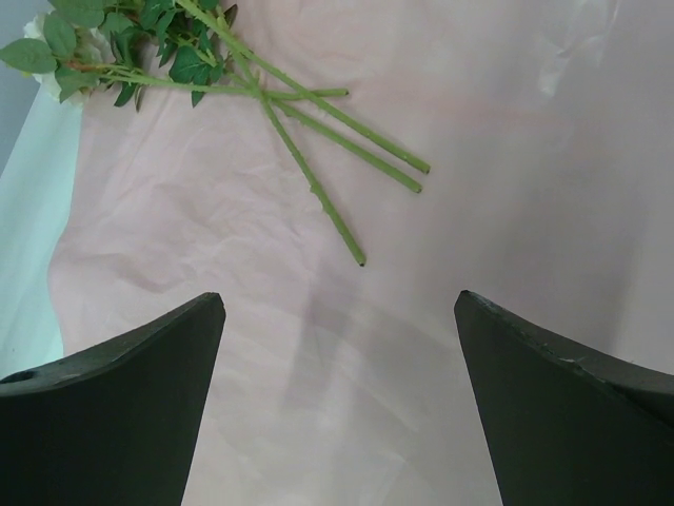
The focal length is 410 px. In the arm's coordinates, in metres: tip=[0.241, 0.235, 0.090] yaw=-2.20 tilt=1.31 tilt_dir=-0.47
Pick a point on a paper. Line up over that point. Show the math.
Paper: pixel (534, 102)
Spot straight below the gripper: (414, 334)
Gap right in the image: about 0.076 m
Gap up in the image: about 0.107 m
Image right, in the arm's axes = (cos(yaw), sin(yaw)) = (cos(-2.20), sin(-2.20)) = (-0.589, -0.808)
Image up, in the arm's axes = (-sin(yaw), cos(yaw)) = (0.808, -0.589)
Move = gap right * image right + gap up * image up = 0.076 * (-0.589, -0.808) + 0.107 * (0.808, -0.589) = (0.042, -0.124) m
New position = tip + move = (0.241, 0.235) + (0.042, -0.124) = (0.283, 0.111) m
Distance to move = sqrt(0.042^2 + (-0.124)^2) = 0.131 m
Lined up before the move (within 0.02 m)? 0.131 >= 0.02, so no
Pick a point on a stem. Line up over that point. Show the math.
Stem: pixel (235, 44)
Spot straight below the gripper: (414, 334)
Gap right in the image: about -0.124 m
Gap up in the image: about 0.245 m
Image right, in the arm's axes = (cos(yaw), sin(yaw)) = (cos(-2.20), sin(-2.20)) = (-0.589, -0.808)
Image up, in the arm's axes = (-sin(yaw), cos(yaw)) = (0.808, -0.589)
Move = gap right * image right + gap up * image up = -0.124 * (-0.589, -0.808) + 0.245 * (0.808, -0.589) = (0.271, -0.044) m
New position = tip + move = (0.241, 0.235) + (0.271, -0.044) = (0.512, 0.191) m
Distance to move = sqrt(0.271^2 + (-0.044)^2) = 0.275 m
Lined up before the move (within 0.02 m)? 0.275 >= 0.02, so no
